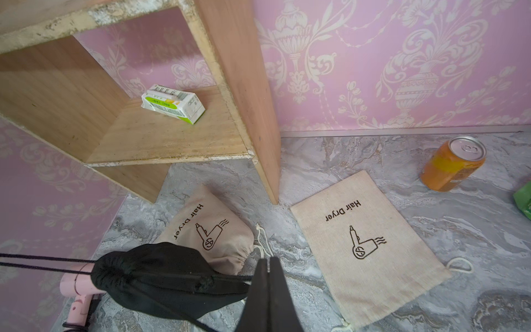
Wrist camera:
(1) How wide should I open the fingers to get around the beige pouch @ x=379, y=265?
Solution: 8.1 inches
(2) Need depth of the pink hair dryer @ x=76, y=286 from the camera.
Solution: 16.6 inches
